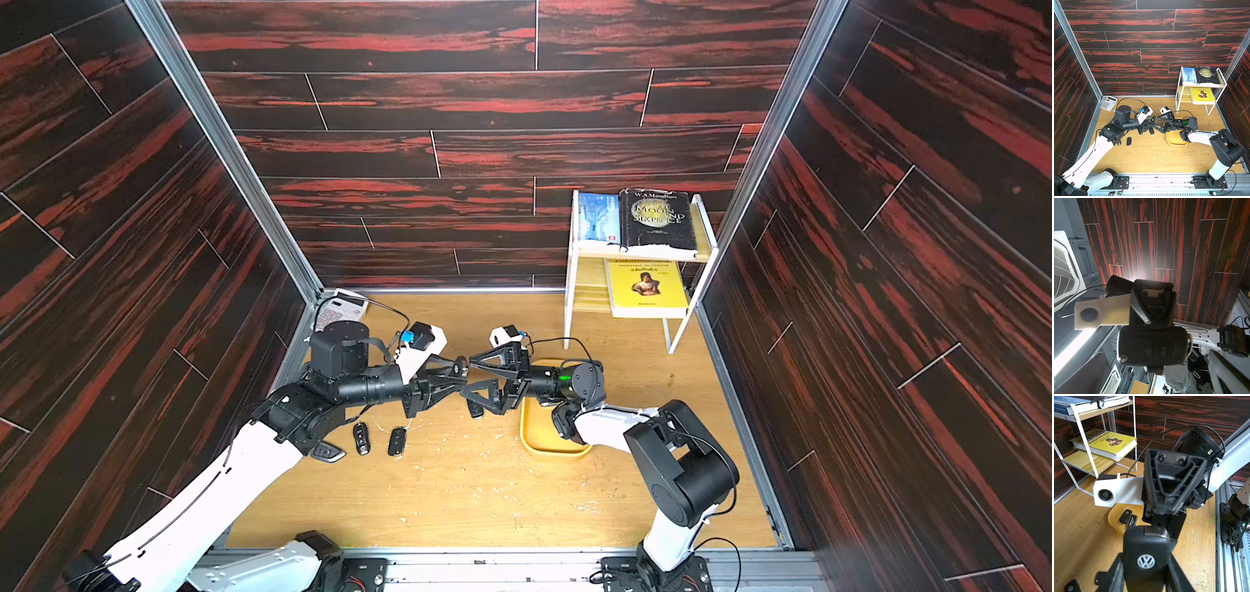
**Question:** does the surface at (1134, 566) sit further than 52 mm away from the lens
(Y/N)
**Answer:** Y

**Question:** does the surface at (1186, 421) sit further than 800 mm away from the lens
(Y/N)
**Answer:** N

**Question:** does the box near (1111, 517) sit further than 800 mm away from the lens
(Y/N)
**Answer:** N

**Question:** does the black car key near (1145, 549) sit further than 90 mm away from the lens
(Y/N)
**Answer:** N

**Question:** does the surface at (1249, 558) sit further than 200 mm away from the lens
(Y/N)
**Answer:** Y

**Question:** does the surface at (1211, 545) sit further than 230 mm away from the lens
(Y/N)
**Answer:** Y

**Question:** Compute the depth of the surface at (1148, 562) in camera coordinates.
**Answer:** 73 mm

